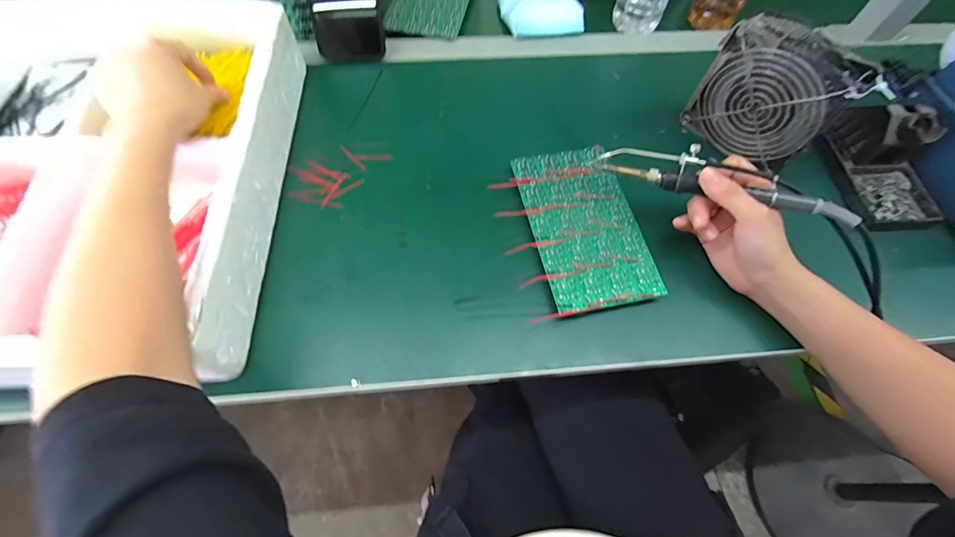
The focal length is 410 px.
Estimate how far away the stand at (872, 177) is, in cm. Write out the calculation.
Edge pixels: (818, 139), (943, 219)
Actual size across the line of sight ~ 15.0 cm
Size in the image = sqrt((943 - 818)**2 + (219 - 139)**2) = 148 px
Depth = focal length * actual size / size in the image = 410 * 15.0 / 148 = 41.6 cm
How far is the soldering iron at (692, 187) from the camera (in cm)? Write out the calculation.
Edge pixels: (592, 163), (860, 218)
Actual size across the line of sight ~ 23.8 cm
Size in the image = sqrt((860 - 592)**2 + (218 - 163)**2) = 274 px
Depth = focal length * actual size / size in the image = 410 * 23.8 / 274 = 35.6 cm
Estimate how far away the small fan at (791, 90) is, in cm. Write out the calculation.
Edge pixels: (805, 23), (728, 155)
Actual size across the line of sight ~ 15.2 cm
Size in the image = sqrt((805 - 728)**2 + (155 - 23)**2) = 153 px
Depth = focal length * actual size / size in the image = 410 * 15.2 / 153 = 40.7 cm
